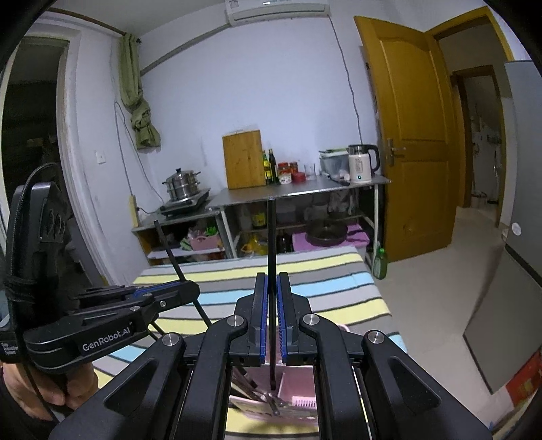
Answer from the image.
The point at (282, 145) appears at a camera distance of 1.51 m.
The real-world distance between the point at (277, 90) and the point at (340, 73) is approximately 0.53 m.
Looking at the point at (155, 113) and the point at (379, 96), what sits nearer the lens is the point at (379, 96).
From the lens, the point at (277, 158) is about 1.55 m away.
